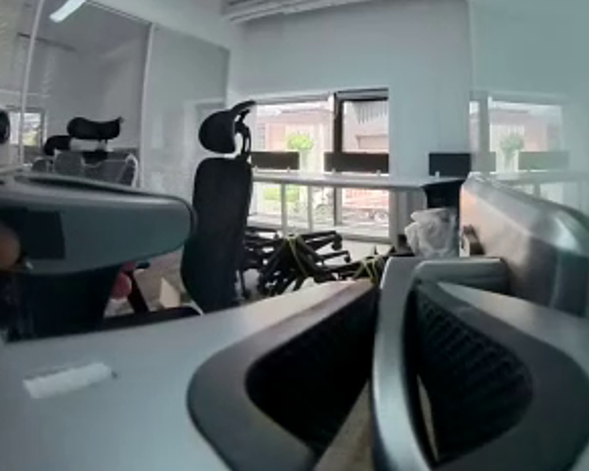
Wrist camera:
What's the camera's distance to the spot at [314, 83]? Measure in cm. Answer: The camera is 339.7 centimetres from the spot at [314, 83].
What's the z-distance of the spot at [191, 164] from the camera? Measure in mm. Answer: Maybe 3832 millimetres.
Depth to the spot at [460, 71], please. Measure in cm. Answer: 237.2 centimetres, roughly.
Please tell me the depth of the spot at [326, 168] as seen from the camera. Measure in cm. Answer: I'd say 353.7 centimetres.
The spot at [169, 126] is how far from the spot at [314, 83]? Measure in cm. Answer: ~176.0 centimetres
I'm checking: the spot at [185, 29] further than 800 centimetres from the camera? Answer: no
